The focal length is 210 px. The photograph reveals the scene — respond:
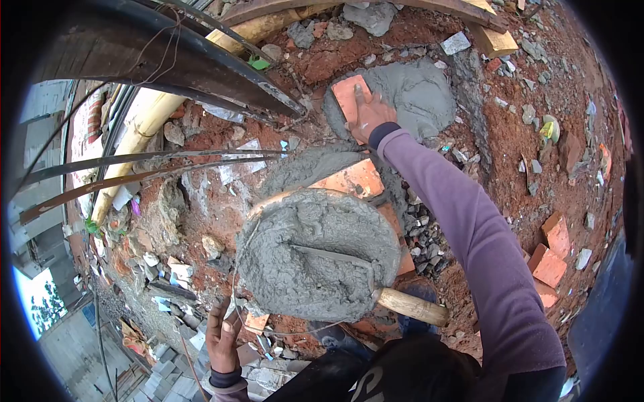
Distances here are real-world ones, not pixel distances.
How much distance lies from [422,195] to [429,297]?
27.6 cm

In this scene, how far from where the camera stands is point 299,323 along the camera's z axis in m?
0.661

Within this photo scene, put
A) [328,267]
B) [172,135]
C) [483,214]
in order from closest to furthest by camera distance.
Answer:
1. [483,214]
2. [328,267]
3. [172,135]

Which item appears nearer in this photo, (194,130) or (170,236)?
(194,130)

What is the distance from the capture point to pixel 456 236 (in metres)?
0.246

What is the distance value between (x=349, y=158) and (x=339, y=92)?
16.3 cm

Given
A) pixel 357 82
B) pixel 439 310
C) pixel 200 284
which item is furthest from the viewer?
pixel 200 284

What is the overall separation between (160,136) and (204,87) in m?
0.494

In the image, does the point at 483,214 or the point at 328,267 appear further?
the point at 328,267

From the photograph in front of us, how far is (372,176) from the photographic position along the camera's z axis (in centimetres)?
40.9

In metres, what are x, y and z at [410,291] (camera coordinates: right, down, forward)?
(0.196, 0.195, 0.415)

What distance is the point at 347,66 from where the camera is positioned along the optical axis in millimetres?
445

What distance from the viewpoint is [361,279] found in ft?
1.067

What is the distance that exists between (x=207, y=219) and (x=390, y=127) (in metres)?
0.674

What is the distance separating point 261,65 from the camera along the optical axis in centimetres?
35.1

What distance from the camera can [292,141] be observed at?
54.2 cm

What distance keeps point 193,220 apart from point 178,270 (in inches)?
10.56

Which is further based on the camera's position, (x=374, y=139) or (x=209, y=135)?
(x=209, y=135)

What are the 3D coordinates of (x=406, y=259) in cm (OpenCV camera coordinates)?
(19.1, 12.5, 44.8)

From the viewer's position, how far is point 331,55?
341mm

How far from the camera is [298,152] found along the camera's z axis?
1.791ft

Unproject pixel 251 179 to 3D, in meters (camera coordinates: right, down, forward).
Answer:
(-0.226, -0.083, 0.606)

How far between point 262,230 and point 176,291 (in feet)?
2.698
